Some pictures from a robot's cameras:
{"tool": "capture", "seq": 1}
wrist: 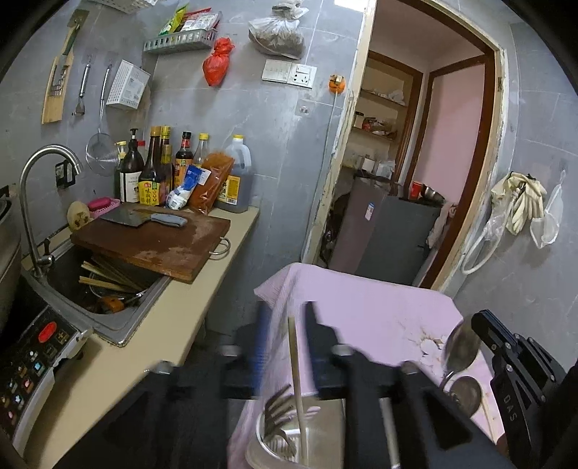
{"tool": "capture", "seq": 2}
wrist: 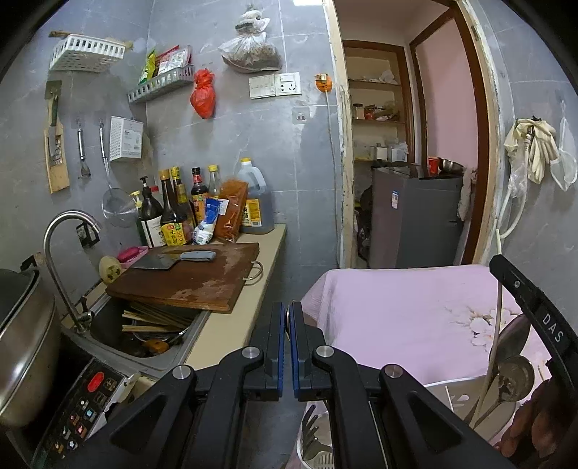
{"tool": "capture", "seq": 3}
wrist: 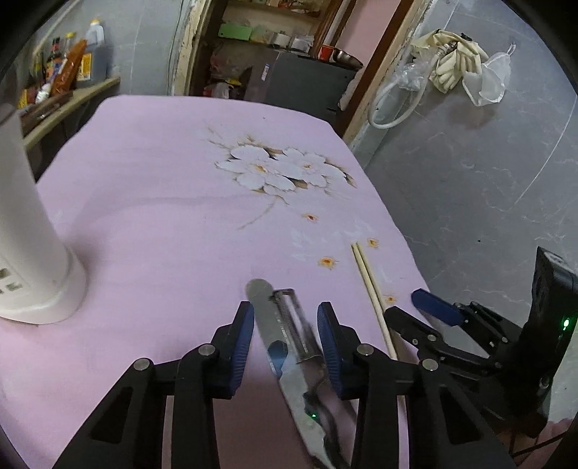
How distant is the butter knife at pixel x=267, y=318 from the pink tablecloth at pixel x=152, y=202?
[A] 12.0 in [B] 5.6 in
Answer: B
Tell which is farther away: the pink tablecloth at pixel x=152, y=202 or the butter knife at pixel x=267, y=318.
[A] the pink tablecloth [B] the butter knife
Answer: A
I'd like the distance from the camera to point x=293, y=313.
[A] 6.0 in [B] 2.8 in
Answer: A
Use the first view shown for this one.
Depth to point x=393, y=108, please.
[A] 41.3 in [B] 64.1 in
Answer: B
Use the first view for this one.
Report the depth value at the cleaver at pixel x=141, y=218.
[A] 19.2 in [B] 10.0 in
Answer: A
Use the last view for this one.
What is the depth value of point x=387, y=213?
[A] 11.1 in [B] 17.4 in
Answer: A
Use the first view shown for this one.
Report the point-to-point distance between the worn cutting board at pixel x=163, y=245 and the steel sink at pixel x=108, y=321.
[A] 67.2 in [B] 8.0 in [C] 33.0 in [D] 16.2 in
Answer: B
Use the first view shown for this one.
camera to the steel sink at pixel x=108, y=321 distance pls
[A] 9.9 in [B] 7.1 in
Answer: A
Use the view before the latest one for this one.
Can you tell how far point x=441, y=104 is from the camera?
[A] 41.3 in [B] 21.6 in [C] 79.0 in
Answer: A
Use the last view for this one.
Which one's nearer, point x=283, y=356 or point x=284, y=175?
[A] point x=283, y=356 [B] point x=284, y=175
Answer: A
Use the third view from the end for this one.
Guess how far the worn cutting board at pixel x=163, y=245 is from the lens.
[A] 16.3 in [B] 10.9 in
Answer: A
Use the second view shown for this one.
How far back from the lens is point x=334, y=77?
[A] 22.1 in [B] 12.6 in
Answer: A
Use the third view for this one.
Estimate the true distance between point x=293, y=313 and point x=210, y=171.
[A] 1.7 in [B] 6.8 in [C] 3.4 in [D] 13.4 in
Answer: B
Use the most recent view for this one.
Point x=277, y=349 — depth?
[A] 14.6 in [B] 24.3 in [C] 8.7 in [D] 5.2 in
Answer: D
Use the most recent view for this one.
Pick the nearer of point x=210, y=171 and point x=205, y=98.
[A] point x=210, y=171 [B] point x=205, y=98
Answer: A
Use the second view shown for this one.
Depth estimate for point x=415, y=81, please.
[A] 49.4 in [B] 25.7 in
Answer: A
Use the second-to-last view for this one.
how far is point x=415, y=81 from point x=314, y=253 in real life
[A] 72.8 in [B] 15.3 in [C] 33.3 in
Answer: A
